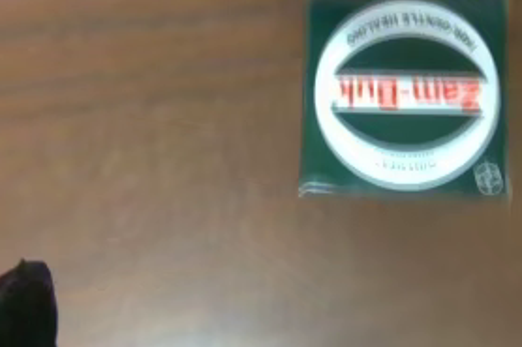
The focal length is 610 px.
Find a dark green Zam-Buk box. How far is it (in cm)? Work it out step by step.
Position in the image: (406, 105)
Edges: (305, 95), (504, 95)
Apparent size = 504 - 305 = 199 px
True size ~ 6.2 cm
Distance from the camera = focal length * true size / apparent size = 610 * 6.2 / 199 = 19.0 cm
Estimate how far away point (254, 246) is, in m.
0.213
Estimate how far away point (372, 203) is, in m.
0.213
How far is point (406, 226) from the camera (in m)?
0.213
